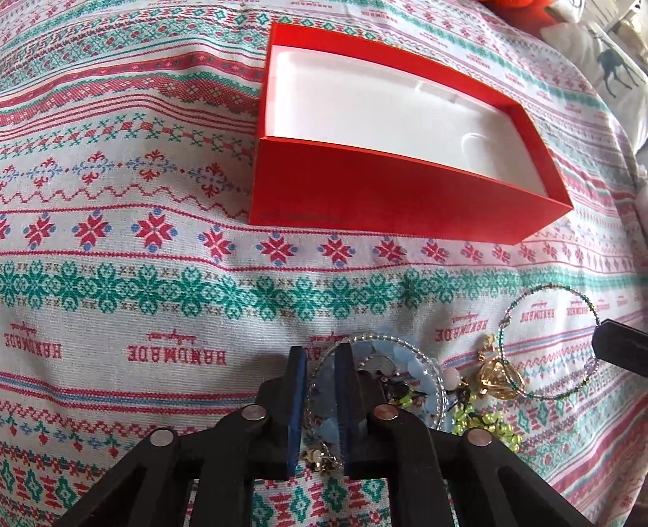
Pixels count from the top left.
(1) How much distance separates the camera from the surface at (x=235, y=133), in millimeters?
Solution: 147
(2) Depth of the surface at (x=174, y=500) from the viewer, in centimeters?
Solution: 4.7
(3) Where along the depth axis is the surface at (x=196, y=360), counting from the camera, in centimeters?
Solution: 10.4
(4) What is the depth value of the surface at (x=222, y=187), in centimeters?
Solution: 13.3
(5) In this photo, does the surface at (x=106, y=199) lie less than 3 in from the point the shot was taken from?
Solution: Nope
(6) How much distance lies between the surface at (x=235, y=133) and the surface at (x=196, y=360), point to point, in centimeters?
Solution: 11.9
